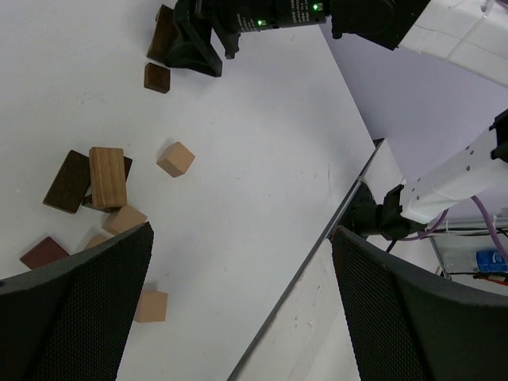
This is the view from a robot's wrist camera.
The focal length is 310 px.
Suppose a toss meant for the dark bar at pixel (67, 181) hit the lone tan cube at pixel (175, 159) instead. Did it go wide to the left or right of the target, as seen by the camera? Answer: Right.
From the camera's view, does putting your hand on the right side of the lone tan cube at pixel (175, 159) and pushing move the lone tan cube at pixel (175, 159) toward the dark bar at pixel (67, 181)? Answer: Yes.
